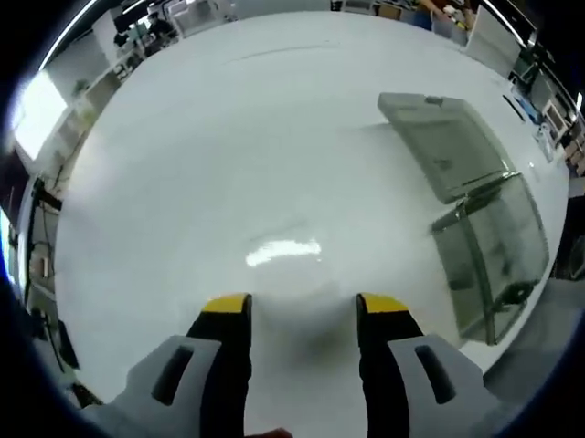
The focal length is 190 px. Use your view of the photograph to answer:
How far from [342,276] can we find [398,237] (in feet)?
0.177

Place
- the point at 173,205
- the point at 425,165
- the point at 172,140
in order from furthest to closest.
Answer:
the point at 172,140 → the point at 173,205 → the point at 425,165

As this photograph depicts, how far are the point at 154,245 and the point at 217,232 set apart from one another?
0.231 ft

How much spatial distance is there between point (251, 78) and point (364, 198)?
241mm

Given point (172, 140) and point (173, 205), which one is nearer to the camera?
point (173, 205)

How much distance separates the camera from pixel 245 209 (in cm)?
15.2

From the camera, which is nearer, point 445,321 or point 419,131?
point 445,321

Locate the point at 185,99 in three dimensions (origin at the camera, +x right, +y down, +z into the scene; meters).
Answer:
(-0.182, -0.176, 0.228)

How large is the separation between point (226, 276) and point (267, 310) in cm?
3.9

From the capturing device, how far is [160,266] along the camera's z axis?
13.4 centimetres

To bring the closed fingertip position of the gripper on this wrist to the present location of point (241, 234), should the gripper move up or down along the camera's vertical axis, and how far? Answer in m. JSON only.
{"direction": "up", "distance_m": 0.033}

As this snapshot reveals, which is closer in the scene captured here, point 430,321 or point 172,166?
point 430,321

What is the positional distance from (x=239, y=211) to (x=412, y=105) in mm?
198

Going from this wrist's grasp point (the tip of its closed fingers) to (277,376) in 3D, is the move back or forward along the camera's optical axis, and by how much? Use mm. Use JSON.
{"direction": "back", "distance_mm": 22}

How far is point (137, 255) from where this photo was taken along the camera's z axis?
13.8 cm

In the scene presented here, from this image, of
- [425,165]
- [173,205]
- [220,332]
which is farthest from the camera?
[173,205]

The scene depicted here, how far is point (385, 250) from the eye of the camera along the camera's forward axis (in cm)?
13.5

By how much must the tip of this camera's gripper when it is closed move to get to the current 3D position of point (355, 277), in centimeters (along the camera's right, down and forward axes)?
(4.1, -0.3, 0.5)

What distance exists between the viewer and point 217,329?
67 mm

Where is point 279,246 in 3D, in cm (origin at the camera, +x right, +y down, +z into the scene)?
(-1.6, 2.6, 14.0)

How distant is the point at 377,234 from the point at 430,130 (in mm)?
120

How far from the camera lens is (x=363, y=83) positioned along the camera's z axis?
22.0 cm

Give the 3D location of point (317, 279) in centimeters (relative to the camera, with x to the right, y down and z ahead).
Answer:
(1.2, 4.7, 13.0)

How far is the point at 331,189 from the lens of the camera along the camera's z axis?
0.512ft

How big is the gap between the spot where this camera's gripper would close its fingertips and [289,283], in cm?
0.8

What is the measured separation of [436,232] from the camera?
0.136m

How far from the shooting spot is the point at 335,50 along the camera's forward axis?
0.273m
